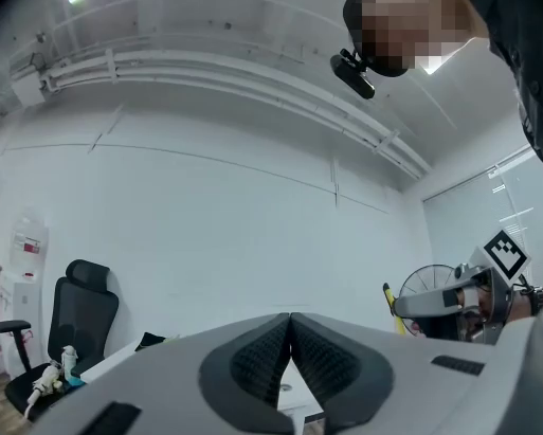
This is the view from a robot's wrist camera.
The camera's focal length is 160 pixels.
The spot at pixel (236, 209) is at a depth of 4 feet.
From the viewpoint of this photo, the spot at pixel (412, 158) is 5 feet away.
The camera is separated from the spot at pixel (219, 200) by 4 feet.
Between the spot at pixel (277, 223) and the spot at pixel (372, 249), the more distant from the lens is the spot at pixel (372, 249).
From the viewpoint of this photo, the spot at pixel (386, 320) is 4 feet away.
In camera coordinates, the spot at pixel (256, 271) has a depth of 4 feet.
